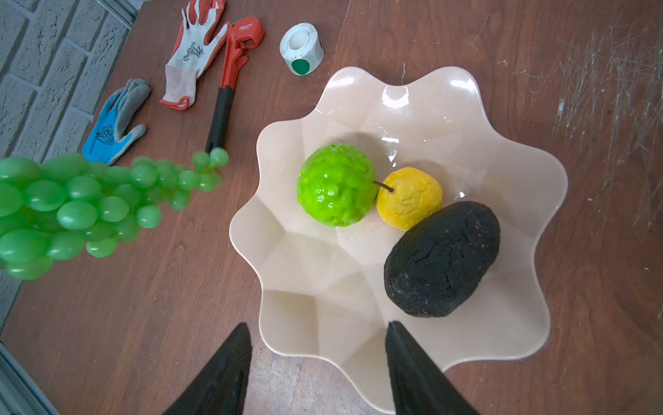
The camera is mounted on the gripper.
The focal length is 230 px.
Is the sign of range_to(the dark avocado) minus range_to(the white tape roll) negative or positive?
negative
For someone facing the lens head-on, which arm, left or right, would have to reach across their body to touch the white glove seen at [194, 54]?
left
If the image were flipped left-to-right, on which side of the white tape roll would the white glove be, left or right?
right
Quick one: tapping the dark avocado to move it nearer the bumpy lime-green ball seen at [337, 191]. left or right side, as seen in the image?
right
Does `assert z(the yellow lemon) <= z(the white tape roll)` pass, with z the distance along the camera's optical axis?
yes
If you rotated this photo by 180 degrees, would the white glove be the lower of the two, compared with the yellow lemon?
yes
